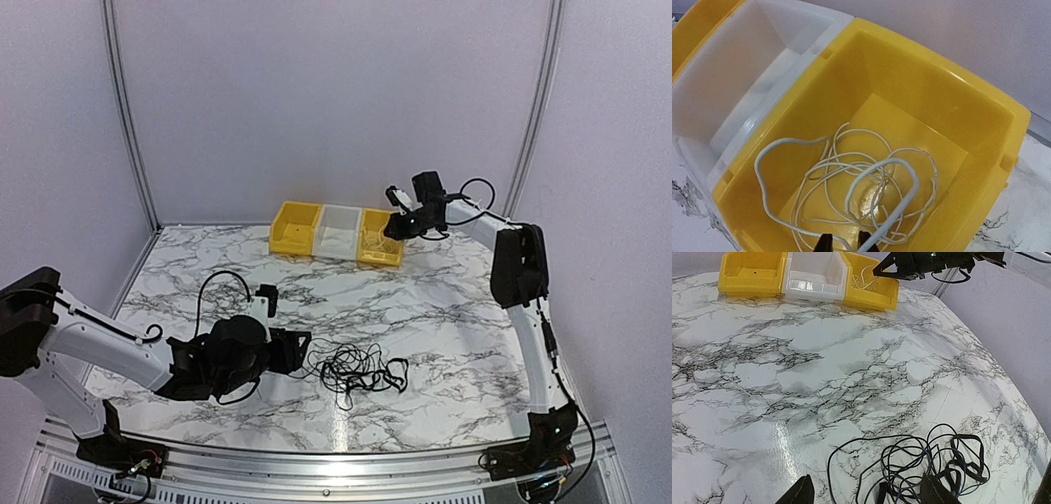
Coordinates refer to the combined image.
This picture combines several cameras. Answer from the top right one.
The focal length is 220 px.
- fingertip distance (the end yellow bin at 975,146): 112 mm
